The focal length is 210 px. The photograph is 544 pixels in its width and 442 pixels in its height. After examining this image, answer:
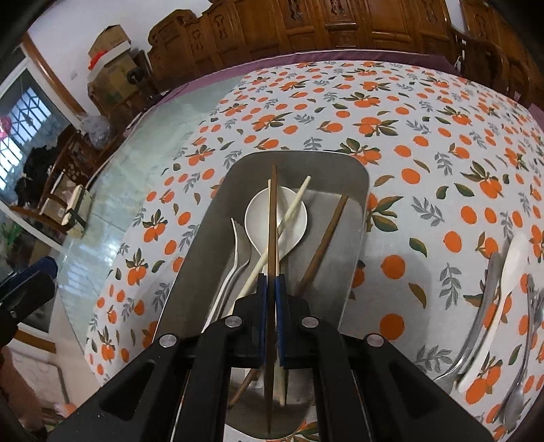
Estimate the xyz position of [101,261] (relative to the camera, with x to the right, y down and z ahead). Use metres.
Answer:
(-0.329, 0.063, 0.305)

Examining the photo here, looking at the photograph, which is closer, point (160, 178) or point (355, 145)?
point (355, 145)

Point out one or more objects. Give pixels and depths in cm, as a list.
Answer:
- pale fork [238, 248]: 18.0 cm
- dark brown chopstick [272, 218]: 14.7 cm

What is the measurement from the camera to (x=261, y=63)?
856 millimetres

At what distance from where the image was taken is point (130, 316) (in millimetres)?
213

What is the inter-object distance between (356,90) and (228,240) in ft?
1.067

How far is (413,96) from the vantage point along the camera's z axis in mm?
239

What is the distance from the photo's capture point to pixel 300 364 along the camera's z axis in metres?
0.067

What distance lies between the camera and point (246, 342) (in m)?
0.071

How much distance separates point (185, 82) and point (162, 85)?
299 millimetres

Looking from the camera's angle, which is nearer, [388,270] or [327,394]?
[327,394]

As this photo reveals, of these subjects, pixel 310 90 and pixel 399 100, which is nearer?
pixel 399 100

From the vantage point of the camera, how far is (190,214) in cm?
25.9

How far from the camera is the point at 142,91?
3.992 feet

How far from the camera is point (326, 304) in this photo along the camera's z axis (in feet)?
0.504

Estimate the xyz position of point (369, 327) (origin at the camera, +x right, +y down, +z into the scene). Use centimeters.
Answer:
(7.5, 7.5, 13.5)

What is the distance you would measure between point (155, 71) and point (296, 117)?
1.815 m

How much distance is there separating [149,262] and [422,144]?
0.385 m
